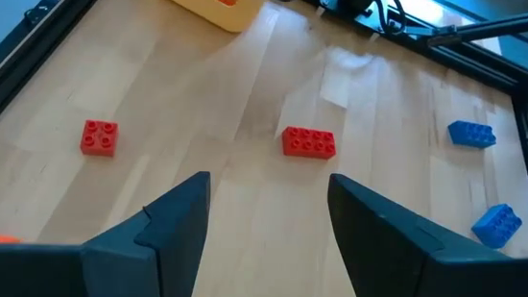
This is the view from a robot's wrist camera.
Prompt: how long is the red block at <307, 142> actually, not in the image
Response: Maybe 6.7cm.

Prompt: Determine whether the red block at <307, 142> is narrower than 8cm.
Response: yes

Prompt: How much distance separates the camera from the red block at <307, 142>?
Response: I'd say 39.1cm.

